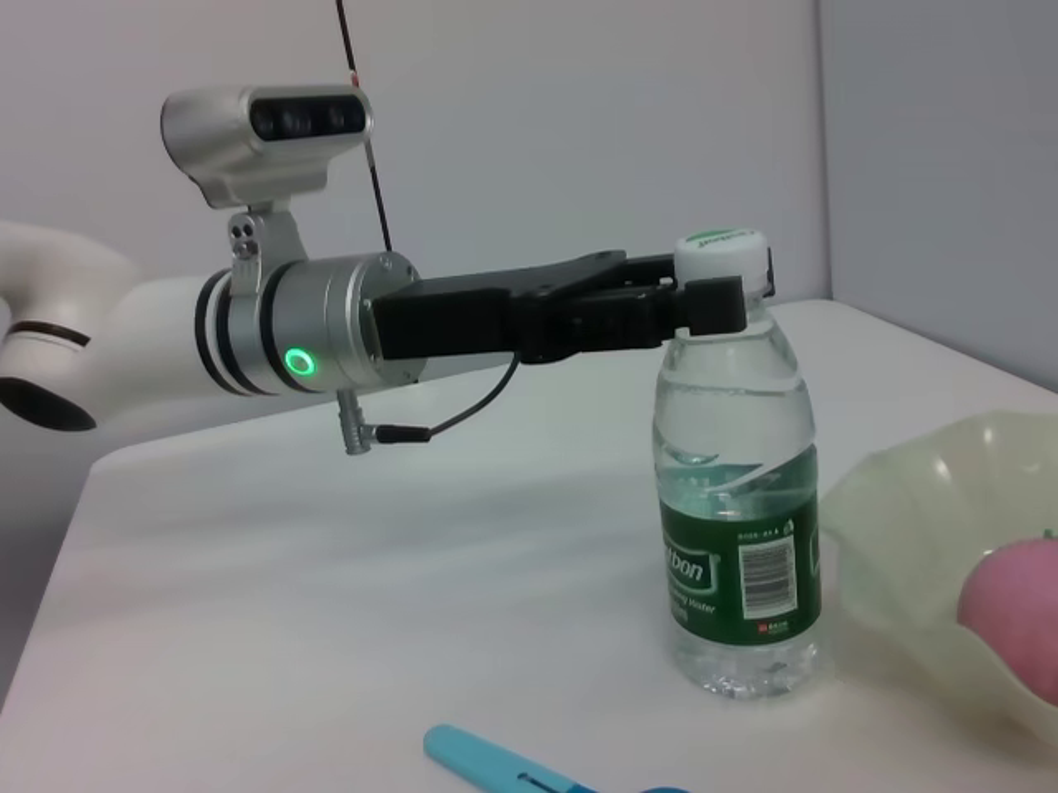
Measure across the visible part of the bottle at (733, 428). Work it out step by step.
True size ≈ 17.8 cm
Opposite edges: (721, 232), (750, 697)
Apparent size = √((750 - 721)² + (697 - 232)²) = 466 px
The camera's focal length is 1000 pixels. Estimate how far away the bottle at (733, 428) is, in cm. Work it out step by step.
Depth = focal length · true size / apparent size = 1000 · 17.8 / 466 = 38.2 cm
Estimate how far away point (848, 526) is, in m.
0.41
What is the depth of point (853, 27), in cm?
73.5
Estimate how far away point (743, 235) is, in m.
0.34
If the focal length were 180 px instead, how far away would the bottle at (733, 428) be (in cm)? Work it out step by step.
Depth = focal length · true size / apparent size = 180 · 17.8 / 466 = 6.9 cm
